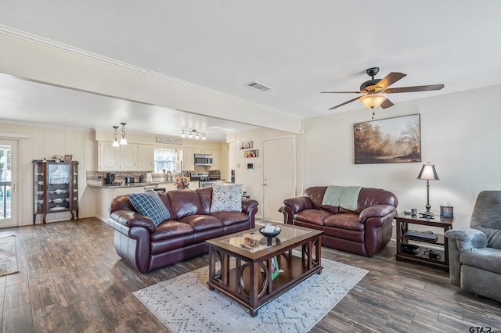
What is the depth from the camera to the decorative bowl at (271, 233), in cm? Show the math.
Edge pixels: (258, 230), (280, 232)
True span across the line of sight ≈ 24.3 cm
Span in the image = √((280 − 258)² + (232 − 230)²) = 22 px
Focal length ≈ 240 px
Distance = focal length × true span / span in the image = 240 × 24.3 / 22 = 265.1 cm
